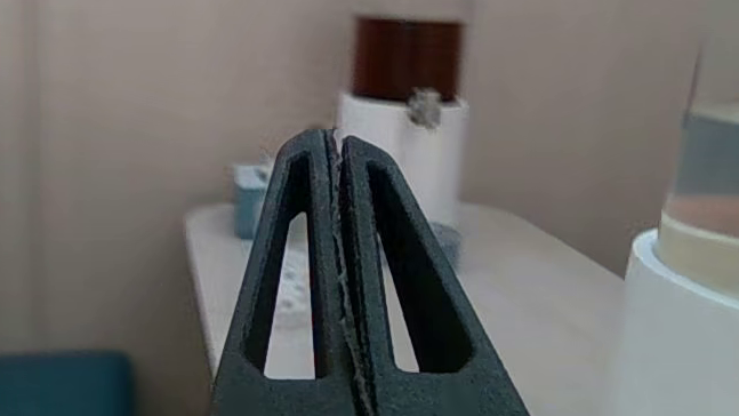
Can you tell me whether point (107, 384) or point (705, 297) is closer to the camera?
Point (705, 297)
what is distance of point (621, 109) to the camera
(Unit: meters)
1.67 m
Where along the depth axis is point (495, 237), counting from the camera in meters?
1.34 m
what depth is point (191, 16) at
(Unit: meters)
1.26 m
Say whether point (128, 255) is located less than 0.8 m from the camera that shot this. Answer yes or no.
No
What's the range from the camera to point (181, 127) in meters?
1.32 m
